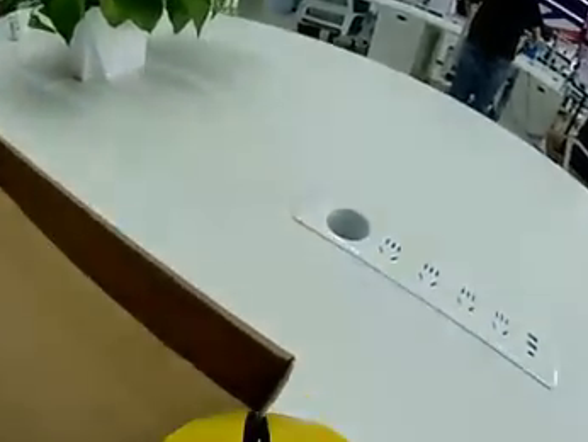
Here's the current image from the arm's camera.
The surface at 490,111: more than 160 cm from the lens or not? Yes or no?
Yes.
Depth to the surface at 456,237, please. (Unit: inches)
13.9
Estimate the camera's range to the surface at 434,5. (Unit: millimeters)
4129
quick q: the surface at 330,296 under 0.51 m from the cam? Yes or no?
Yes.
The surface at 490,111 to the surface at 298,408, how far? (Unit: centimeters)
282.7
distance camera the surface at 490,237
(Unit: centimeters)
36.9
